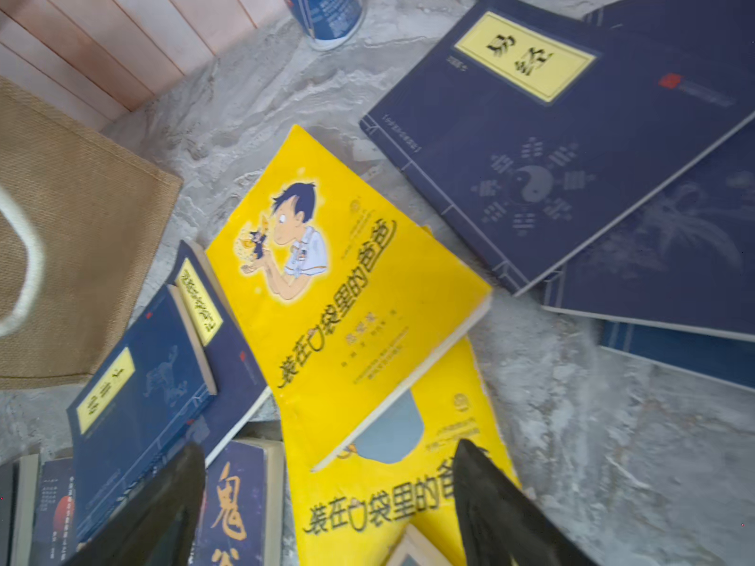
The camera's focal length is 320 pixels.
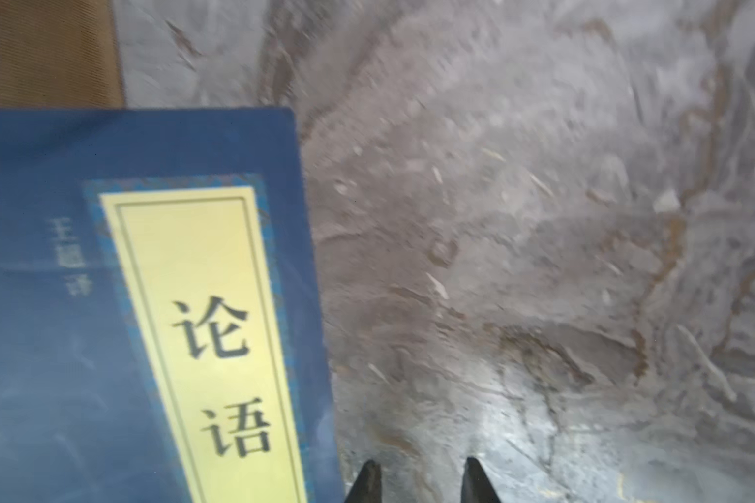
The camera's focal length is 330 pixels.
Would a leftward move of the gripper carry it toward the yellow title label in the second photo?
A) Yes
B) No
A)
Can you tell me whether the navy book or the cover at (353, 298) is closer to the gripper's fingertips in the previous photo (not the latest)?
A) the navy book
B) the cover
B)
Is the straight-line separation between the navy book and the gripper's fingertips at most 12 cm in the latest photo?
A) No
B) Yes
B)
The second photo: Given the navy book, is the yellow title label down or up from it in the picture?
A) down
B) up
B)
